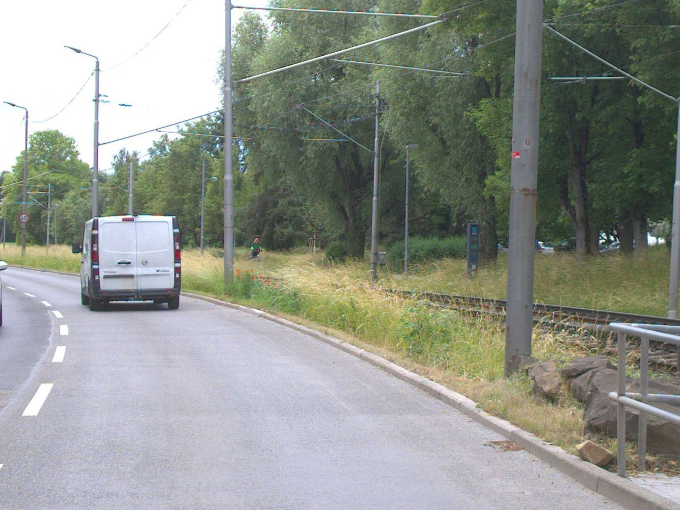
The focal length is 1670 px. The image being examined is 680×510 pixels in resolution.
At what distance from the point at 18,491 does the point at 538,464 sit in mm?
3365

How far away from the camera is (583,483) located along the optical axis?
1014 centimetres

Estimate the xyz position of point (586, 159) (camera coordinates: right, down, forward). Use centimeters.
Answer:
(849, -327, 5784)

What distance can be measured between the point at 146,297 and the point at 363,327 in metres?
9.38

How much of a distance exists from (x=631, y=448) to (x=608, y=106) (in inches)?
1982

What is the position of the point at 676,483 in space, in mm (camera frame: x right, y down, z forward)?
(2054, 1385, 10259)

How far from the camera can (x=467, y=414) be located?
1404 cm

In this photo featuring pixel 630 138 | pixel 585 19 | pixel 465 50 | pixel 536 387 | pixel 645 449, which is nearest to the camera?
pixel 645 449

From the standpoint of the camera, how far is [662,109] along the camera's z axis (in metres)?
48.7

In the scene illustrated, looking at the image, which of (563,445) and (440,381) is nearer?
(563,445)

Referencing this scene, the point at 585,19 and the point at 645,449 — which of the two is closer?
the point at 645,449

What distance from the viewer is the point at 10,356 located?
2122 centimetres

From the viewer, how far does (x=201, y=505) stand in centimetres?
944

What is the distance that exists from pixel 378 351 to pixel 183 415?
6842mm

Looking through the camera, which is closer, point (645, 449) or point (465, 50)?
point (645, 449)

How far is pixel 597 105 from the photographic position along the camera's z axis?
56.1 metres

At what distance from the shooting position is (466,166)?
75.8 m

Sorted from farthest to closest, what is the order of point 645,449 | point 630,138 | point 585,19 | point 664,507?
point 630,138, point 585,19, point 645,449, point 664,507

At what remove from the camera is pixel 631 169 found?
2199 inches

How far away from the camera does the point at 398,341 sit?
21956 millimetres

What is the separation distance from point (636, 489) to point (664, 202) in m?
47.8

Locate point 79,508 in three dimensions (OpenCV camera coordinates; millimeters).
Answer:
(-1451, 1402, 9305)

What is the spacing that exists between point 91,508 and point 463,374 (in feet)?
29.3
